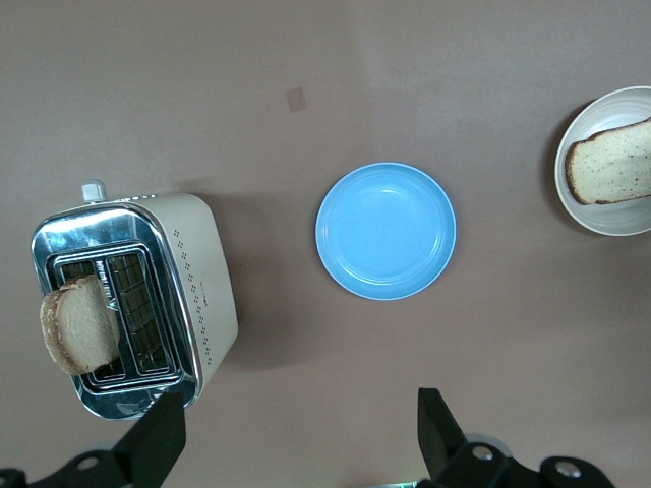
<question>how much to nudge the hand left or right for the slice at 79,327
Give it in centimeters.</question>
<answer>Left by 25.1 centimeters.</answer>
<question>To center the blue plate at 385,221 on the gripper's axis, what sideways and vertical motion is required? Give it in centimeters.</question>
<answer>Right by 9.1 centimeters, then up by 6.5 centimeters.</answer>
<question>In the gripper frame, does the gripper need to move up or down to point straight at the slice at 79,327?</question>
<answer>Down.</answer>
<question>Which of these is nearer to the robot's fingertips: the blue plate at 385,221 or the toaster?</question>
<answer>The toaster.</answer>
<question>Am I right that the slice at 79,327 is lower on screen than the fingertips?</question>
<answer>No.</answer>
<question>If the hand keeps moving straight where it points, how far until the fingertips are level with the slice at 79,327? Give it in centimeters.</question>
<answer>24.1 centimeters.</answer>
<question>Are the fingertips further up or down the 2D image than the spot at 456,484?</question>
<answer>Up.</answer>
